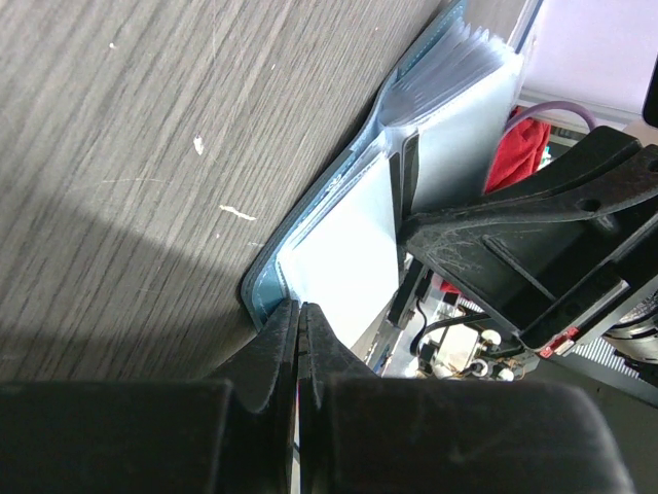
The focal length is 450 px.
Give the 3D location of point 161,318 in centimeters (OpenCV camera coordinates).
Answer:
(-3.6, 1.5, 9.2)

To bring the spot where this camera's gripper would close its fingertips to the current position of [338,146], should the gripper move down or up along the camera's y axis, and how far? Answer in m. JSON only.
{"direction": "up", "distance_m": 0.051}

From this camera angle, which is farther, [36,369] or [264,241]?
[264,241]

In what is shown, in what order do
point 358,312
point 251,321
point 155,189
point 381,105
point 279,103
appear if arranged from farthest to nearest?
point 358,312, point 381,105, point 251,321, point 279,103, point 155,189

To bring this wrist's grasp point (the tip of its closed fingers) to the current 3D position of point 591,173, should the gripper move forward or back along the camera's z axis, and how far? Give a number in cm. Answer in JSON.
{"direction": "forward", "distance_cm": 5.7}

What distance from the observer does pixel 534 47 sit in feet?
1.88

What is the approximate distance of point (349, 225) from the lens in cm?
15.0

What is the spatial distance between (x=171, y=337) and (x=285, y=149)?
53 mm

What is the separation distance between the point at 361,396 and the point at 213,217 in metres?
0.07

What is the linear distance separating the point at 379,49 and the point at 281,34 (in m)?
0.06

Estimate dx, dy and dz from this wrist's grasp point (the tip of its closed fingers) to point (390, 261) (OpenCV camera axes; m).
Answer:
(0.038, -0.012, 0.044)

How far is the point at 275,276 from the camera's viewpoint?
0.13 metres

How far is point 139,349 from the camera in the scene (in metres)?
0.09

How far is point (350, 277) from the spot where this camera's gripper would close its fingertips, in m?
0.03

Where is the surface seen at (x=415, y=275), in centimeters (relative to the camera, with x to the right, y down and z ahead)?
(7.2, 2.4, 37.9)

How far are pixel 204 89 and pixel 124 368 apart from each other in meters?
0.06

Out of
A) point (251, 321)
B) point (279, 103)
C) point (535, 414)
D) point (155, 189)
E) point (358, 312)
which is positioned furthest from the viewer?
point (358, 312)

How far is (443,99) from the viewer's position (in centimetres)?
16.0

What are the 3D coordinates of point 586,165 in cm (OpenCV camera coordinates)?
(11.7, -3.7, 20.9)

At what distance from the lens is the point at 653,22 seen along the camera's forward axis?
49.7 cm

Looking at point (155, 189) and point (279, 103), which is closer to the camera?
point (155, 189)

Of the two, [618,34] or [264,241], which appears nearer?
[264,241]

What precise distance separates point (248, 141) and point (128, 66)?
3.7 centimetres

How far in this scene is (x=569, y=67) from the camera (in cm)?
59.2

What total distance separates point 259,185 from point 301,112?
0.074 feet

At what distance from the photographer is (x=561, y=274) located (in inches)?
8.11

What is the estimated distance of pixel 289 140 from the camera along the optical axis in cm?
11.3
